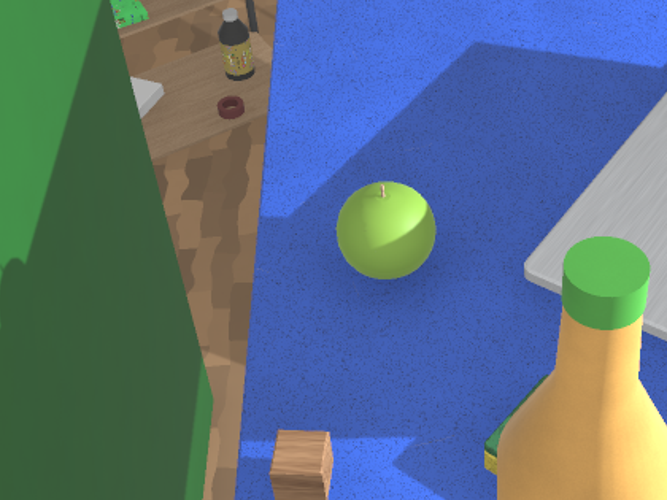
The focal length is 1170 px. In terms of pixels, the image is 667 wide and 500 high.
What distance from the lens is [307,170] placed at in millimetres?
923

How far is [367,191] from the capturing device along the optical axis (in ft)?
2.640

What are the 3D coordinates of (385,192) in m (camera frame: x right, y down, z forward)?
(0.035, -0.039, 0.799)

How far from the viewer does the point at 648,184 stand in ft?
2.812

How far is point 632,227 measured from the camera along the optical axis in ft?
2.713

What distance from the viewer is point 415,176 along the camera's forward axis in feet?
2.971

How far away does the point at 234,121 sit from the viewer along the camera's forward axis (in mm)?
2346

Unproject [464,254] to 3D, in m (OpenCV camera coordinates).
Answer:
(0.095, 0.003, 0.840)

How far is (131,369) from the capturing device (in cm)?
134.6

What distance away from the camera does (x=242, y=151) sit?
2.286 m
